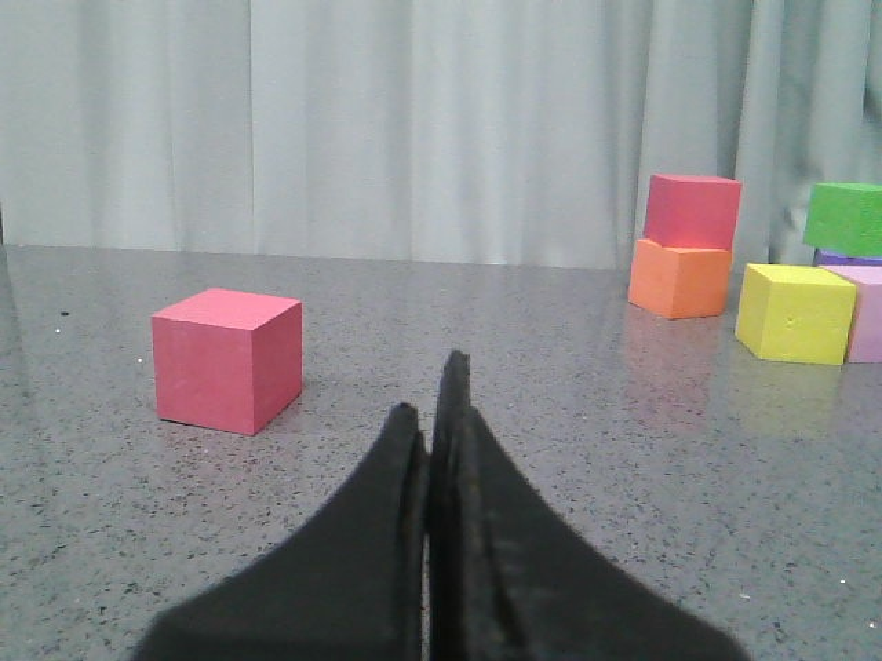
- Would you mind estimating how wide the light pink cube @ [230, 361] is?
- roughly 3.2in
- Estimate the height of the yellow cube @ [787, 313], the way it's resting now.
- roughly 2.4in
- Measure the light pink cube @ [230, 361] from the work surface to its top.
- roughly 2.4in
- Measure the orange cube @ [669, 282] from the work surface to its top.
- roughly 2.2in
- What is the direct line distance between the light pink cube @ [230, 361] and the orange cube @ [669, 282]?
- roughly 15.8in
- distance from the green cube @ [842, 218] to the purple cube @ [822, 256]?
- roughly 1.5in
